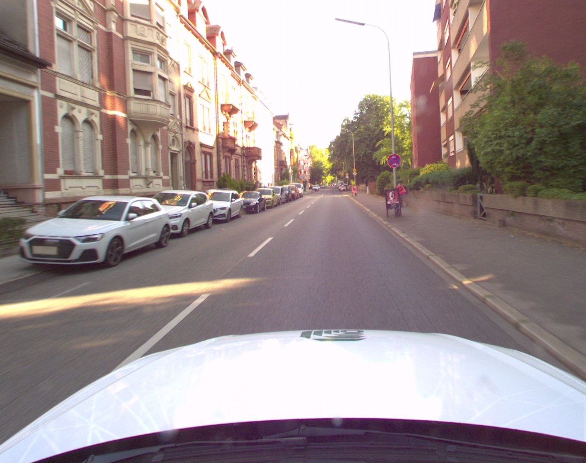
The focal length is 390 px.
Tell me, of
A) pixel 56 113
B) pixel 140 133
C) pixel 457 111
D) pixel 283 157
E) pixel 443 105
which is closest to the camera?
pixel 56 113

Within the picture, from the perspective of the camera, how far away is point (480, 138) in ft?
36.1

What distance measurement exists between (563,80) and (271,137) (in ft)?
187

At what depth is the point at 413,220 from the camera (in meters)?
14.6

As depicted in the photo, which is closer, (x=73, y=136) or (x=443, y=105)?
(x=73, y=136)

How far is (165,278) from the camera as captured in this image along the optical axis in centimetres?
715

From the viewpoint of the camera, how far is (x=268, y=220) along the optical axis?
59.7ft

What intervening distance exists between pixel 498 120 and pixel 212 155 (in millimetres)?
26442

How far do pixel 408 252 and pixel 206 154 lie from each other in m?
25.7

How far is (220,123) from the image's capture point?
3420 cm

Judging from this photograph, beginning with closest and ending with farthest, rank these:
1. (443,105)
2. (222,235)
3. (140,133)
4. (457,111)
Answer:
(222,235) → (140,133) → (457,111) → (443,105)

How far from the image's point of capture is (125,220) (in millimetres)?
9276

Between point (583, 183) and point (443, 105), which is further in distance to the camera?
point (443, 105)

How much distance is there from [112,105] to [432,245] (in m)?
15.9

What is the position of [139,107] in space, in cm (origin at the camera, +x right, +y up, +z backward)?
(-751, 611, -1925)

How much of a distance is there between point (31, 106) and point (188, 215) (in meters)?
6.44

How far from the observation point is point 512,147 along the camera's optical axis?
9421 mm

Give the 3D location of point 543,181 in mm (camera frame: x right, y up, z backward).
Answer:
(6229, 1220, -9029)

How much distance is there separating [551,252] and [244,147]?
3867 centimetres

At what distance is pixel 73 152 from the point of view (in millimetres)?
16003

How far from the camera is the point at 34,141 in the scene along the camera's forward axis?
45.2 ft

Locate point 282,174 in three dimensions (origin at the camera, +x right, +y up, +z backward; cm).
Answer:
(-187, 1080, -7235)

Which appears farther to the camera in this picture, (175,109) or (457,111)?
(175,109)
